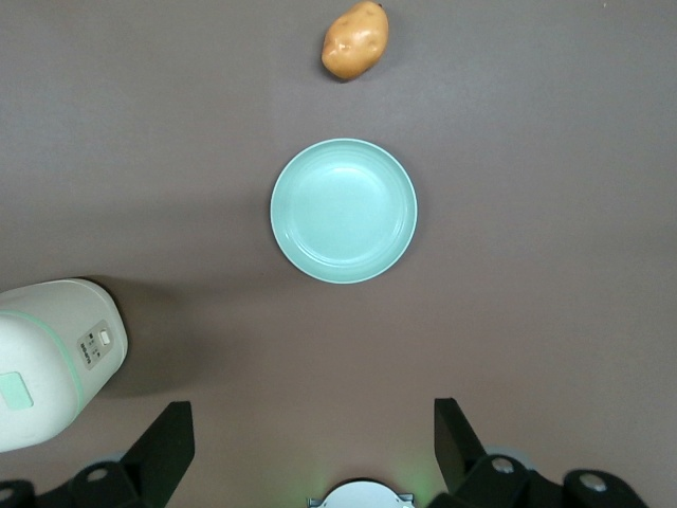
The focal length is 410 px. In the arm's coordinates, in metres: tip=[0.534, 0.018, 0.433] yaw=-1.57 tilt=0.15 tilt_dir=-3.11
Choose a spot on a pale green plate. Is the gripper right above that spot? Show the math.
Pale green plate: at (344, 196)
Going straight down, the gripper lands at: (335, 209)
Offset right in the picture ≈ 0.012 m
Offset up in the picture ≈ 0.017 m
Picture right, in the arm's axes = (cos(yaw), sin(yaw)) = (cos(-1.57), sin(-1.57)) = (0.001, -1.000)
Picture up, in the arm's axes = (-sin(yaw), cos(yaw)) = (1.000, 0.001)
Move = offset right × picture right + offset up × picture up = 0.012 × (0.001, -1.000) + 0.017 × (1.000, 0.001) = (0.017, -0.012) m
Target = tip + move = (0.534, 0.018) + (0.017, -0.012) = (0.551, 0.006) m
Distance to move = √(0.017² + (-0.012)²) = 0.021 m
Lined up (within 0.02 m)? 0.021 ≥ 0.02, so no
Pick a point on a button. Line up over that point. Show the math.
Button: at (13, 386)
Going straight down, the gripper lands at: (335, 209)
Offset right in the picture ≈ -0.345 m
Offset up in the picture ≈ -0.153 m
Picture right, in the arm's axes = (cos(yaw), sin(yaw)) = (cos(-1.57), sin(-1.57)) = (0.001, -1.000)
Picture up, in the arm's axes = (-sin(yaw), cos(yaw)) = (1.000, 0.001)
Move = offset right × picture right + offset up × picture up = -0.345 × (0.001, -1.000) + (-0.153) × (1.000, 0.001) = (-0.153, 0.345) m
Target = tip + move = (0.534, 0.018) + (-0.153, 0.345) = (0.381, 0.363) m
Distance to move = √((-0.153)² + 0.345²) = 0.377 m
Lined up before the move (within 0.02 m)? 0.377 ≥ 0.02, so no
